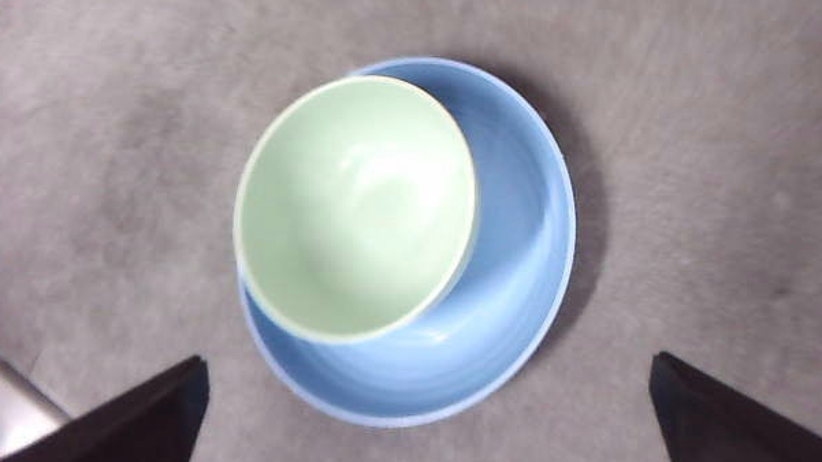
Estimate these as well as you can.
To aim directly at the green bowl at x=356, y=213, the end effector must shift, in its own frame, down.
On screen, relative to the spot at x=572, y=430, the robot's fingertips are higher.
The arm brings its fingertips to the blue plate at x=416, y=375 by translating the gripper 1 centimetre left, 12 centimetres down and 17 centimetres forward.
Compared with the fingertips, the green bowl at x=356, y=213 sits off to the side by 4 centimetres left.
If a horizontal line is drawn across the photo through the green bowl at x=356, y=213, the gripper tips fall below it.
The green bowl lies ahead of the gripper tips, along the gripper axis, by 23 centimetres.
